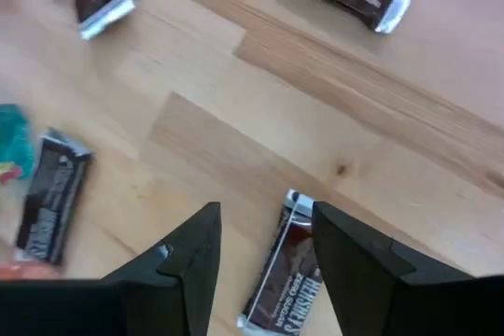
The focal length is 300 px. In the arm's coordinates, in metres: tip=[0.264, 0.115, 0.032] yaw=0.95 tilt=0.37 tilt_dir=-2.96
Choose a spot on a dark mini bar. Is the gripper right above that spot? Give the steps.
Dark mini bar: at (286, 272)
Going straight down, the gripper lands at: (287, 194)
Error right in the image ≈ 0.000 m
Error up in the image ≈ -0.038 m
Image right, in the arm's axes = (cos(yaw), sin(yaw)) = (cos(0.95), sin(0.95)) = (0.582, 0.813)
Image up, in the arm's axes = (-sin(yaw), cos(yaw)) = (-0.813, 0.582)
Move = error right × image right + error up × image up = 0.000 × (0.582, 0.813) + (-0.038) × (-0.813, 0.582) = (0.031, -0.022) m
New position = tip + move = (0.264, 0.115) + (0.031, -0.022) = (0.295, 0.093) m
Distance to move = √(0.031² + (-0.022)²) = 0.038 m
Lined up (within 0.02 m)? 0.038 ≥ 0.02, so no
